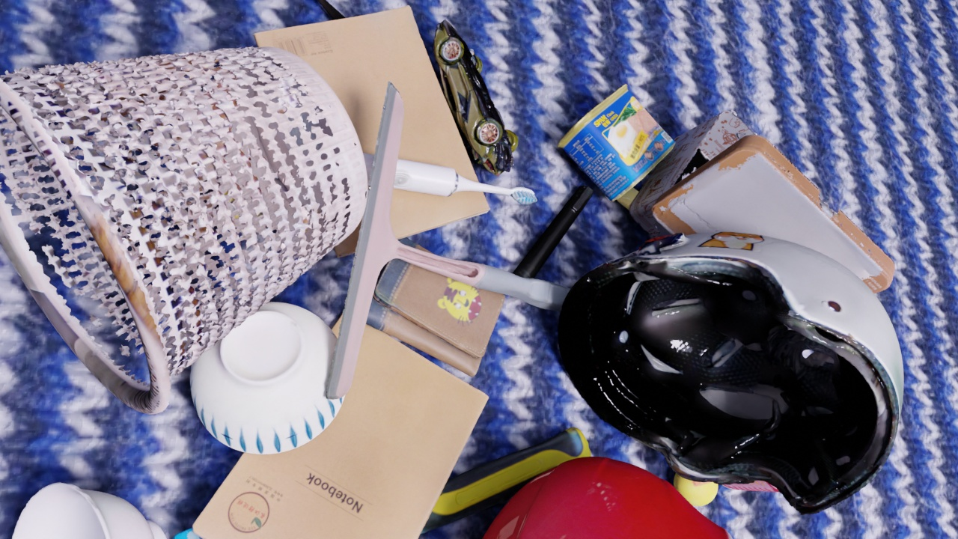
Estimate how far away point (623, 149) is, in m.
0.67
